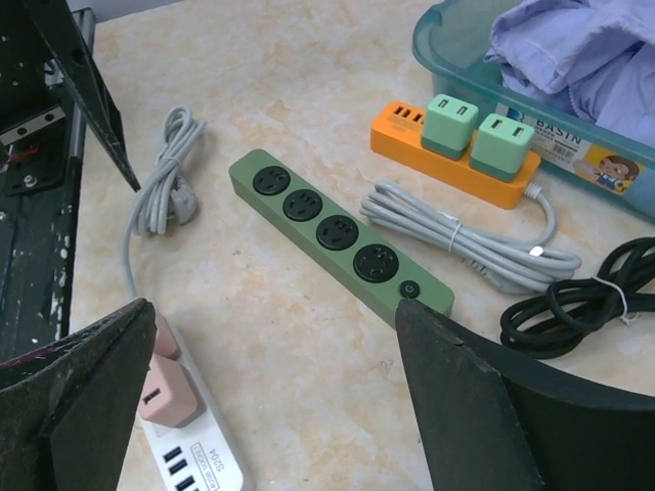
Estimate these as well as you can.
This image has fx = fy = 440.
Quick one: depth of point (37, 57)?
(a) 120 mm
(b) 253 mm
b
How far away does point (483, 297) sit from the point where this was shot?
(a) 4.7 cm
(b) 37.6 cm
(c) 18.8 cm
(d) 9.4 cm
b
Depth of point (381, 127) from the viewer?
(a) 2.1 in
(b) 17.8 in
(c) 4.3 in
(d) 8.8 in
b
